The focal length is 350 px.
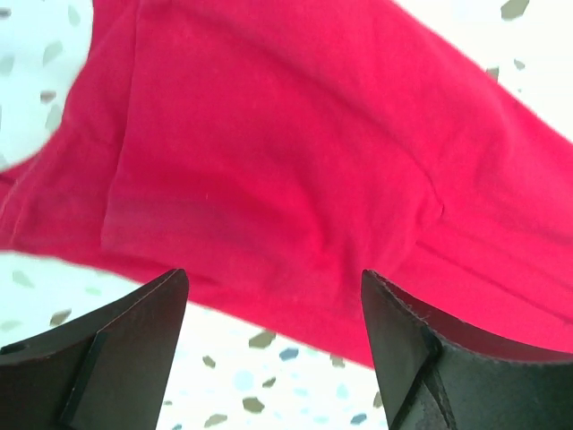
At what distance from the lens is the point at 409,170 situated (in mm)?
229

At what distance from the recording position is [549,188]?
0.806 feet

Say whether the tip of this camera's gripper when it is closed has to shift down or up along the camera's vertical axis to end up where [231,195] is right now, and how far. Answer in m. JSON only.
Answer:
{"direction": "up", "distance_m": 0.039}

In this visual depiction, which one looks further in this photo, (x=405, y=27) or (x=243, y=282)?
(x=243, y=282)

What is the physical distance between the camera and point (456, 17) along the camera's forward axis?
0.204 meters

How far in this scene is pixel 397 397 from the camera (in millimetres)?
100

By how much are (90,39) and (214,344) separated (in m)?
0.211

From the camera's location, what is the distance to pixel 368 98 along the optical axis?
0.690ft

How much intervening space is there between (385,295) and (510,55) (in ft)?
0.640

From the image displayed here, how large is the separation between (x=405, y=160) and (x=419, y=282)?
0.094 metres

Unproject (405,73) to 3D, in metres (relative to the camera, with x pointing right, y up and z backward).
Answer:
(0.067, 0.087, -0.207)

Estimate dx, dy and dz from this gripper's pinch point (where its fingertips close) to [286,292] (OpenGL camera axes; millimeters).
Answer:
(4, -29, -100)

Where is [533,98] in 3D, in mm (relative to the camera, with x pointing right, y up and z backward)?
(158, 78, -227)

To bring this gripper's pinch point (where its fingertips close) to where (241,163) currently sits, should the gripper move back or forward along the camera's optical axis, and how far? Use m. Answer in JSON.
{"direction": "forward", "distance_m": 0.069}

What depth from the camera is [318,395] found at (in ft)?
0.955

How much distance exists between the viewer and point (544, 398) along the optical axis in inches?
1.88

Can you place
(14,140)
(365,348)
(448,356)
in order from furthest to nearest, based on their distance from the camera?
(365,348) > (14,140) > (448,356)

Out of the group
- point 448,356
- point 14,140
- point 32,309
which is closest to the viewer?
point 448,356

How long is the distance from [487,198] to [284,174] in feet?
0.474

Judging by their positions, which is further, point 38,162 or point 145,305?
point 38,162

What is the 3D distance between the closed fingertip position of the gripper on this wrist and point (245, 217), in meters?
0.086

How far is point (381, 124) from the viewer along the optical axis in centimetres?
21.7

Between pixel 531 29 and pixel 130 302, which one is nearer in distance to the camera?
pixel 130 302

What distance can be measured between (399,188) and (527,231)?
0.360 ft

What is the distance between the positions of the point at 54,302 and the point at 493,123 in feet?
1.031

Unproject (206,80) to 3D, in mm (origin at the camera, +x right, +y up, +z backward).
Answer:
(-49, 78, -197)

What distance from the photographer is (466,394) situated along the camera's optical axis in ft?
0.202
